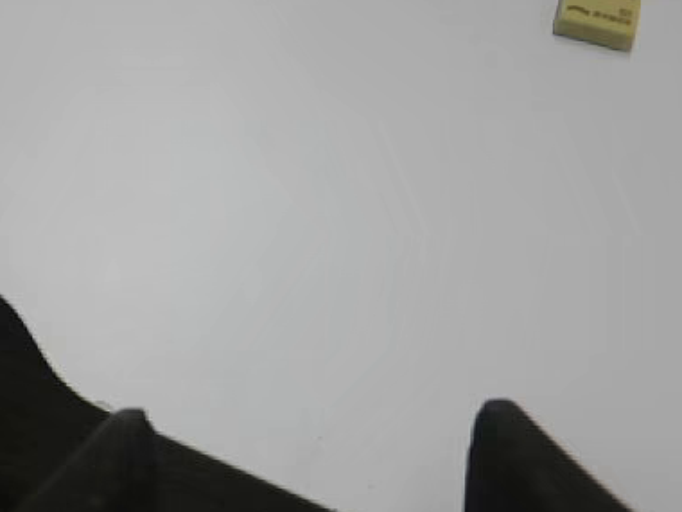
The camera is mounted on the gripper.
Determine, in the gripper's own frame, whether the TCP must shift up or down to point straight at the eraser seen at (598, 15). up
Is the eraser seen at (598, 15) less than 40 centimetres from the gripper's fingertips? yep
